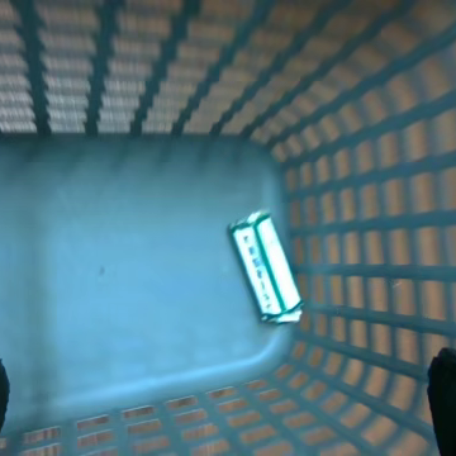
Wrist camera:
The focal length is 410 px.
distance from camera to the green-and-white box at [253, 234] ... 36.6 centimeters
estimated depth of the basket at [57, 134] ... 32.2 centimeters
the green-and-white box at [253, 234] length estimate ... 10.1 centimeters
